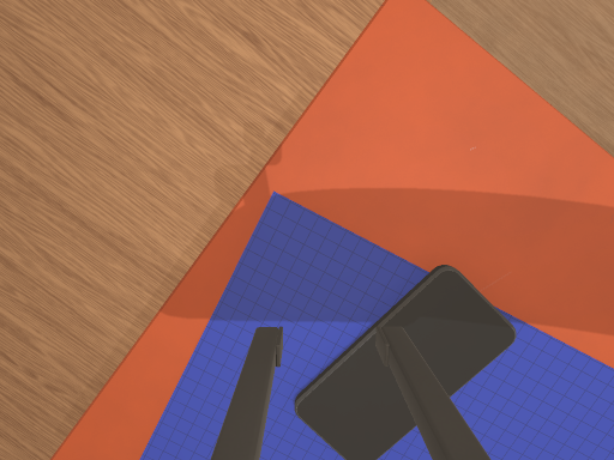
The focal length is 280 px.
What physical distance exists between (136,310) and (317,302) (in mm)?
1184

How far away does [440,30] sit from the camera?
17.1cm

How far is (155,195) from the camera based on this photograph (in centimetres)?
106.2

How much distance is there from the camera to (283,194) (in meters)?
0.186

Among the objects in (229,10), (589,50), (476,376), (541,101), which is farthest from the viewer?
(229,10)

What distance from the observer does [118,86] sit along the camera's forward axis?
3.339 feet

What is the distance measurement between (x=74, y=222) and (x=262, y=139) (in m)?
0.786

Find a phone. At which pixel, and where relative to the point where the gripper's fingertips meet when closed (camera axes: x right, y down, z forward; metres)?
(369,391), offset (0.032, 0.060, 0.061)

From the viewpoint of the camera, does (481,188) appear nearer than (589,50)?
Yes

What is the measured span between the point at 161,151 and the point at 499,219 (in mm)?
1119

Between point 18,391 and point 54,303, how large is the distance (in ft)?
1.408

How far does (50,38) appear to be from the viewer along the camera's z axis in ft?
3.296

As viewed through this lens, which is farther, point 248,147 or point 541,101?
point 248,147

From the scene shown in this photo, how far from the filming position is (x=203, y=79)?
3.300ft

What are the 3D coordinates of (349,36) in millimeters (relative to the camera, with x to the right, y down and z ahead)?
(146, -666, 974)

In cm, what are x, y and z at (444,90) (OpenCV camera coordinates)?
(8.5, -8.6, 17.5)

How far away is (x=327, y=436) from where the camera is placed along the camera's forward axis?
19.4 centimetres

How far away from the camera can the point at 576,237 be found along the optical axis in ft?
0.601
